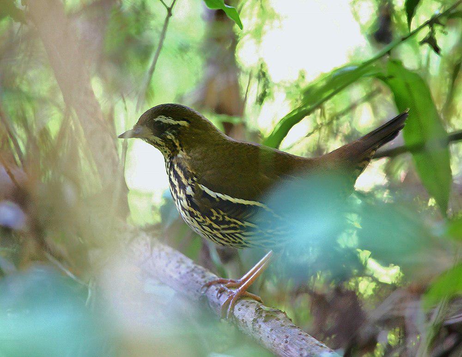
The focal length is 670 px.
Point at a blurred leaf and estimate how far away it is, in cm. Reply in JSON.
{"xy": [422, 130], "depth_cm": 40.6}
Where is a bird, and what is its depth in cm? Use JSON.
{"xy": [242, 182], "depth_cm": 40.7}
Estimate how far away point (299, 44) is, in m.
0.532
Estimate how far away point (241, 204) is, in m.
0.403
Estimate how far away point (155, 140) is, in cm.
43.7
